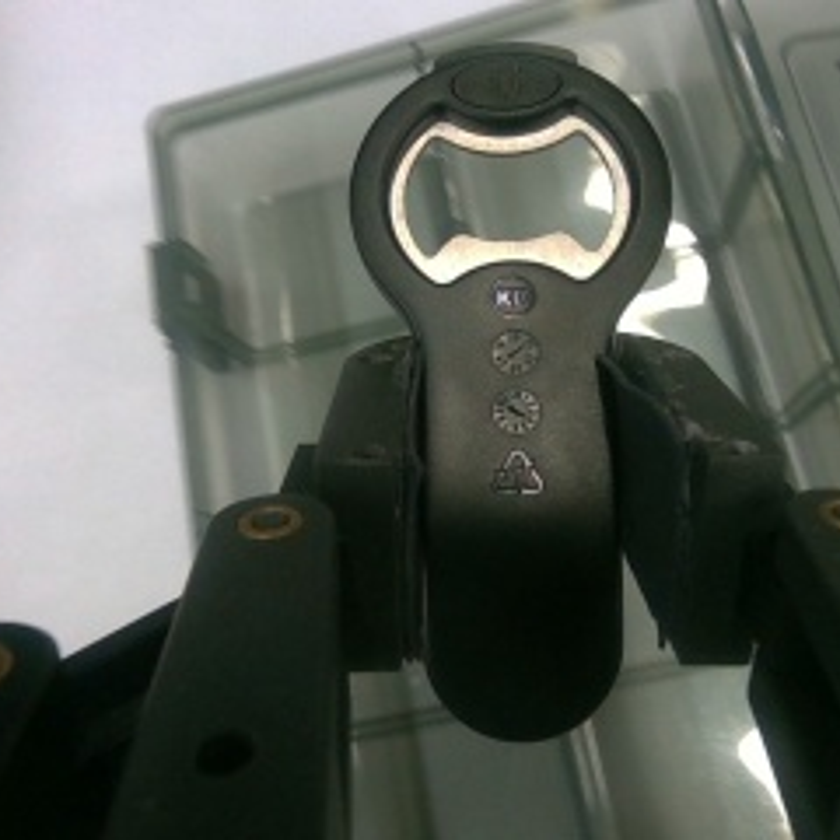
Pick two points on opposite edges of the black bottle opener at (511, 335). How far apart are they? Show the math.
Physical size ≈ 8.6 cm
Opposite edges: (511, 47), (511, 736)
Size in the image = 736 − 47 = 689 px
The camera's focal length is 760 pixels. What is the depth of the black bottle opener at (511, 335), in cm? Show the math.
Depth = focal length × physical size / size in the image = 760 × 8.6 / 689 = 9.5 cm
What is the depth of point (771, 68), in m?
0.20
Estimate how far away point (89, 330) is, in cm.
21.8
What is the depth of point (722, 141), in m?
0.20
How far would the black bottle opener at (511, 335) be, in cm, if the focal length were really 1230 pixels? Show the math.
Depth = focal length × physical size / size in the image = 1230 × 8.6 / 689 = 15.4 cm
